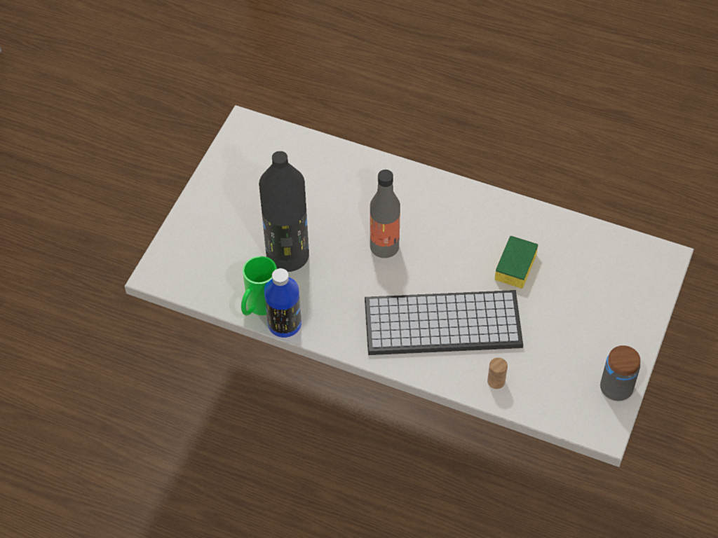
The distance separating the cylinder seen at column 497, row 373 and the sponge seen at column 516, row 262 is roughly 0.3 meters.
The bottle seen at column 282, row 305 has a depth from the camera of 2.7 meters.
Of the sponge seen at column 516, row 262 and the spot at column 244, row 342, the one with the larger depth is the spot at column 244, row 342.
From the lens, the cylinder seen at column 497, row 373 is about 2.7 meters away.
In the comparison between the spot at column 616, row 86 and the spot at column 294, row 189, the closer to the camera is the spot at column 294, row 189.
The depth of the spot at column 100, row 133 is 4.1 meters.
